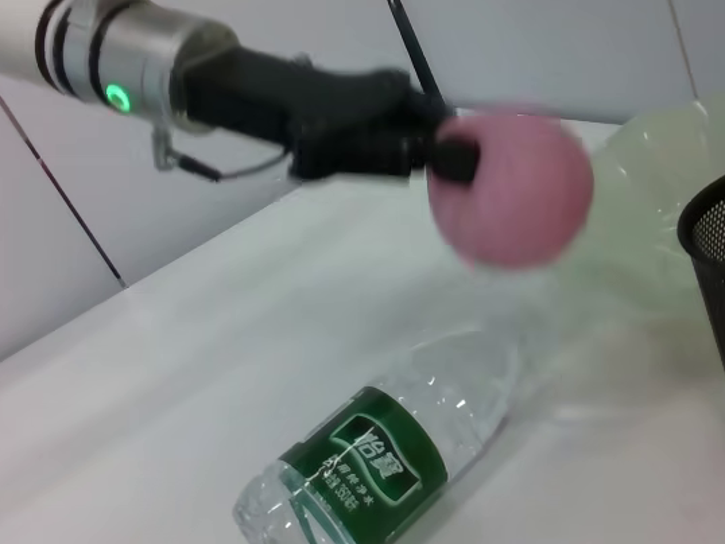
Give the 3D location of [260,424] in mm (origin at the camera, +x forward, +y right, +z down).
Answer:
(518, -64, 96)

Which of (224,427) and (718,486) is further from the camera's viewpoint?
(224,427)

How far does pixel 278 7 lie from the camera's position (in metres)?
0.87

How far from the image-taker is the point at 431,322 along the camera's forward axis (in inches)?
21.08

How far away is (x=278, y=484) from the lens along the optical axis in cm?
35.3

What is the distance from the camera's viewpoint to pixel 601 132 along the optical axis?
0.68 metres

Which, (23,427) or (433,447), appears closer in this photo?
(433,447)

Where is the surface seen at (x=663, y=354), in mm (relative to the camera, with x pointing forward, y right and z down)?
(406, 151, 42)

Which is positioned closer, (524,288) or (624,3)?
(524,288)

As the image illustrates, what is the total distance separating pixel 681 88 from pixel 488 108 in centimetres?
29.2

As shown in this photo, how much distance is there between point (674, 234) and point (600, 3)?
0.23 m

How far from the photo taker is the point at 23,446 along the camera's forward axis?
2.092 ft

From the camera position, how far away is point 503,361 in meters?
0.40

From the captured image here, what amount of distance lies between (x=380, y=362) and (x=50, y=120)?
19.03 inches

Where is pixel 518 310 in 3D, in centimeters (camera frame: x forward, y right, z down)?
(50.1, 9.6, 2.4)

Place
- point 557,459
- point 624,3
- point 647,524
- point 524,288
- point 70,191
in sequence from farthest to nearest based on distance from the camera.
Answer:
point 70,191
point 624,3
point 524,288
point 557,459
point 647,524

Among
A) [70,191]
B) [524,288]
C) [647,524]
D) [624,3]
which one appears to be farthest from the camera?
[70,191]

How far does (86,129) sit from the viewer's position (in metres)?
0.83

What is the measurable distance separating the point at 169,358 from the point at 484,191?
392 mm

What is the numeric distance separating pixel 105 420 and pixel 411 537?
0.32 meters

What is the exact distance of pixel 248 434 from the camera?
514 millimetres

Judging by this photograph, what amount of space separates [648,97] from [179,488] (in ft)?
1.48

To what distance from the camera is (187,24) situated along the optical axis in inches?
15.24
